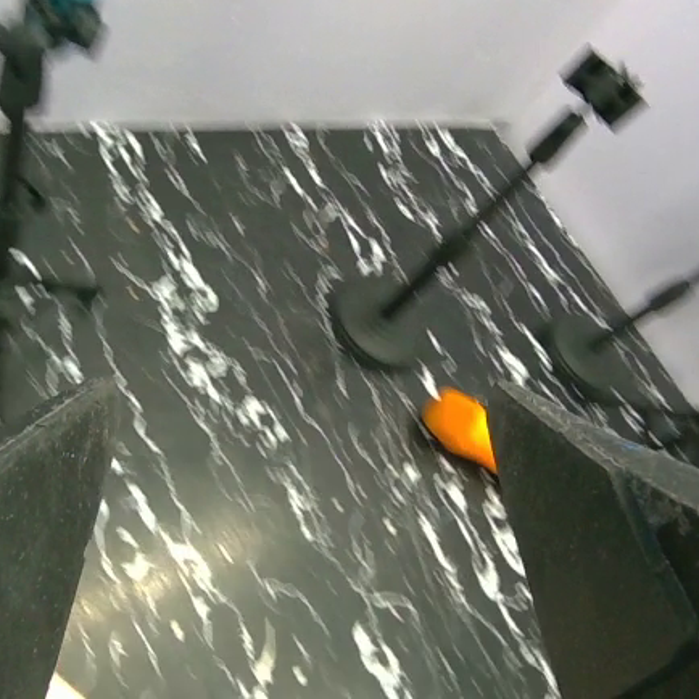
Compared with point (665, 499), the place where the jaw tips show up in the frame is higher.
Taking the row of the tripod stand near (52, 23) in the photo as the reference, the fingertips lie below it.
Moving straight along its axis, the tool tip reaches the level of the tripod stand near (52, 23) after 18.5cm.
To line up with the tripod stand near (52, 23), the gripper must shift left.
